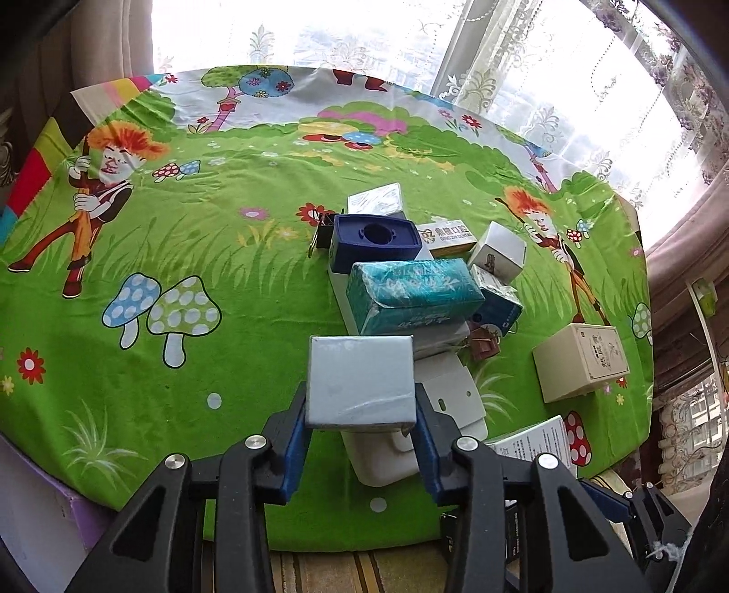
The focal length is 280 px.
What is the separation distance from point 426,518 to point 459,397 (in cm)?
8.0

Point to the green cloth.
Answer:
(182, 402)

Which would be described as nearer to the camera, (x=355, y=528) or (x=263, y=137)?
(x=355, y=528)

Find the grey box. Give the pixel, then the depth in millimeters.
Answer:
(360, 381), 99 millimeters

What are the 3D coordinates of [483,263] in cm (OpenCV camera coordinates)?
(10.6, -4.4, 21.9)

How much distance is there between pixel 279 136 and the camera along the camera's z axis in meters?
0.313

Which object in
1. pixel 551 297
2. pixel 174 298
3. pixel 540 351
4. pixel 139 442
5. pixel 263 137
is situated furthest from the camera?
pixel 263 137

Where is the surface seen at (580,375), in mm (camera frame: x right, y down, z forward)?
(166, 45, 158)

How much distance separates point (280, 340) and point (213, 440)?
2.99 inches

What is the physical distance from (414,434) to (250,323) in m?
0.127

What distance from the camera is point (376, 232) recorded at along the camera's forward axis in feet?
0.522

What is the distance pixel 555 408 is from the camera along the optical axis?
0.193 m

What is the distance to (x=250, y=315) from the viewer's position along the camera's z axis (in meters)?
0.178

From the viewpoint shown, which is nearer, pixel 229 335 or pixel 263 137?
pixel 229 335

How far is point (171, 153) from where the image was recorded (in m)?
0.258

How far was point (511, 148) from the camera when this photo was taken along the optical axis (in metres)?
0.438

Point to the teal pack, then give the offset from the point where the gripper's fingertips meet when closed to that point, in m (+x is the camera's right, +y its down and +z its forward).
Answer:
(413, 292), offset (0.026, -0.045, 0.003)

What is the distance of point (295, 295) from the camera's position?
193 mm

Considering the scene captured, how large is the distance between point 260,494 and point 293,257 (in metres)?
0.175

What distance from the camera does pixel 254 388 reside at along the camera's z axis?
0.155 metres
